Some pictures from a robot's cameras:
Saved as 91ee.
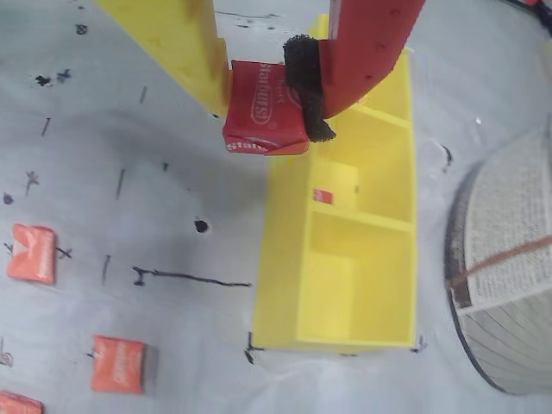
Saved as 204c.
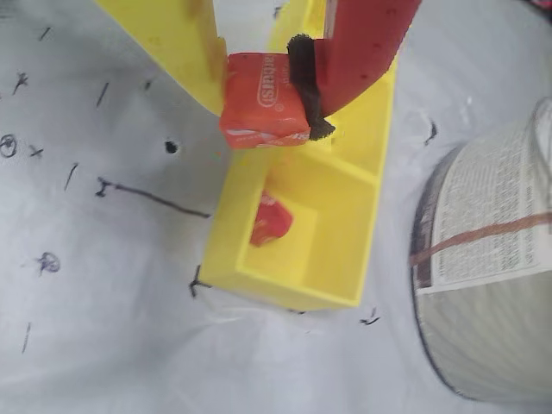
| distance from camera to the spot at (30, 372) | 4.1 in |
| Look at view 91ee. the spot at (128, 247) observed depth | 6.9 in |
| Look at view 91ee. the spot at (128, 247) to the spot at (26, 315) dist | 3.1 in |
